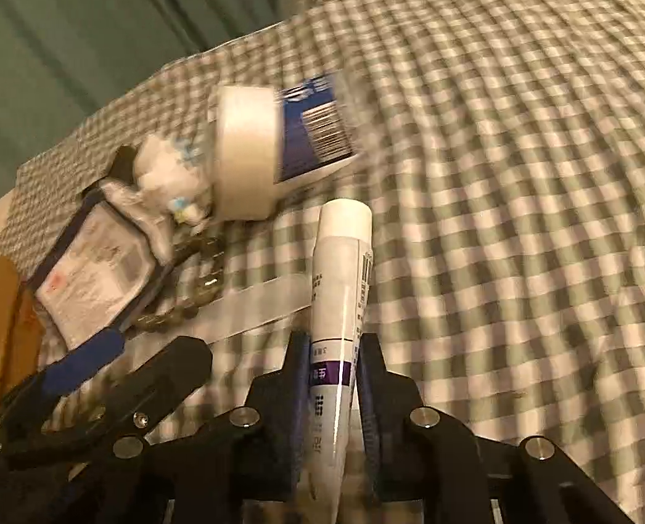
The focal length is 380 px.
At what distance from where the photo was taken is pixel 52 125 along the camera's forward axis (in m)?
0.953

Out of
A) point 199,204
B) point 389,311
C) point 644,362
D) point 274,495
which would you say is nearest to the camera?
point 274,495

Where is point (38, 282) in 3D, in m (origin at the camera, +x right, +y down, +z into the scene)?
(-0.207, 0.017, 0.220)

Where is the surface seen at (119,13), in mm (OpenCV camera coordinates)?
(-957, -1136, 1288)

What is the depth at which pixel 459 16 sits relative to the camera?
0.764 feet

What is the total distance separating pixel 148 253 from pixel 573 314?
0.751ft

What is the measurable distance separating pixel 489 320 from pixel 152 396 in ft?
0.420

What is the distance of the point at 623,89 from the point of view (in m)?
0.157

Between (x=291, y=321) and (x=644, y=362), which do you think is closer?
(x=644, y=362)

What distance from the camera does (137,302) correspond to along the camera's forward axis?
0.218 meters

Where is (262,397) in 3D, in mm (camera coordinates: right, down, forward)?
(-14, 32, 86)

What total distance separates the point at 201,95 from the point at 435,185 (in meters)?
0.262

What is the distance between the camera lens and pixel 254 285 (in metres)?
0.201

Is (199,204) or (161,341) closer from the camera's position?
(161,341)

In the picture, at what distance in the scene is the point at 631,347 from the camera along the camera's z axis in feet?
0.360

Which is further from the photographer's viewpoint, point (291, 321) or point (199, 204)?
point (199, 204)

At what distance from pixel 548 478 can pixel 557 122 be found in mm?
187

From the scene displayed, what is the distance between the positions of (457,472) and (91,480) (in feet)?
0.228

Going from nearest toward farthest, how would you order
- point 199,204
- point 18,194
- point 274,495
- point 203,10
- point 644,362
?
point 274,495, point 644,362, point 199,204, point 18,194, point 203,10

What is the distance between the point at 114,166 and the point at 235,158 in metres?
0.149

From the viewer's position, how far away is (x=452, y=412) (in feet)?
0.438

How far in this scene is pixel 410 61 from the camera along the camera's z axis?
9.17 inches

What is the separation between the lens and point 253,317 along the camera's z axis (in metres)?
0.192
